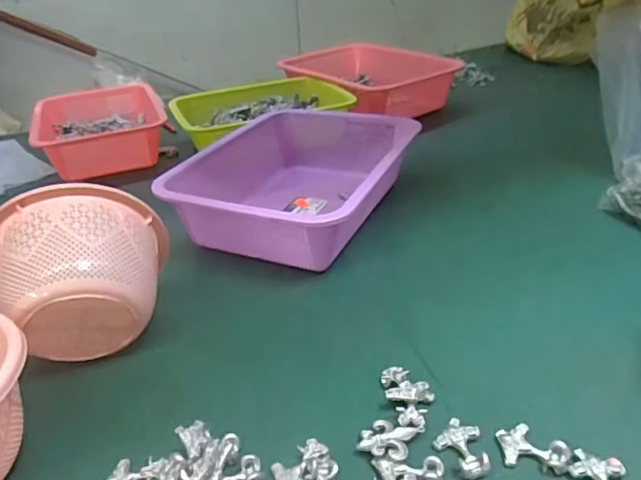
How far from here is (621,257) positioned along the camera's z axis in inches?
21.33

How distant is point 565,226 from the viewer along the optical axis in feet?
1.949

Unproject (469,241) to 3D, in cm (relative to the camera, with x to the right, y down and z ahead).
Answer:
(15.5, 0.1, 57.7)

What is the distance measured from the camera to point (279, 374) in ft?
1.405

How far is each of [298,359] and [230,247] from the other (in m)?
0.158

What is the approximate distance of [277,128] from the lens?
29.03 inches

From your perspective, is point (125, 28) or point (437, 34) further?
point (437, 34)

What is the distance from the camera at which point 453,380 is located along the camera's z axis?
413 millimetres

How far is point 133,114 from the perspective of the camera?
0.935 m

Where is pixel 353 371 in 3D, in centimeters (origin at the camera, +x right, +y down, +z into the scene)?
(2.5, 10.2, 42.4)

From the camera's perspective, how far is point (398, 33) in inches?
83.83

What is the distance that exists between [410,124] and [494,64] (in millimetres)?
642

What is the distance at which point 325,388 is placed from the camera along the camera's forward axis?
412 millimetres

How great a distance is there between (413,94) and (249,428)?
70.2 cm

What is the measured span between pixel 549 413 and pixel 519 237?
0.792 ft

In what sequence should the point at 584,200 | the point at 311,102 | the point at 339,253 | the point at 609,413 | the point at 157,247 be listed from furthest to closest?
1. the point at 311,102
2. the point at 584,200
3. the point at 339,253
4. the point at 157,247
5. the point at 609,413

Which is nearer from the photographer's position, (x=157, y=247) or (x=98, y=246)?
(x=98, y=246)

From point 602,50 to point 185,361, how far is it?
0.568m

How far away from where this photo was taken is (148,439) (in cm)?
37.8

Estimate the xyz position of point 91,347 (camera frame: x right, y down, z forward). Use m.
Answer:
(-0.184, 0.086, 0.428)

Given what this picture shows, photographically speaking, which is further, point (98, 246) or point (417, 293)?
point (417, 293)

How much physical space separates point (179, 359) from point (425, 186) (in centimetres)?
37.6

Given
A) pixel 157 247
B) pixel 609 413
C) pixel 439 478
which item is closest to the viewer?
pixel 439 478
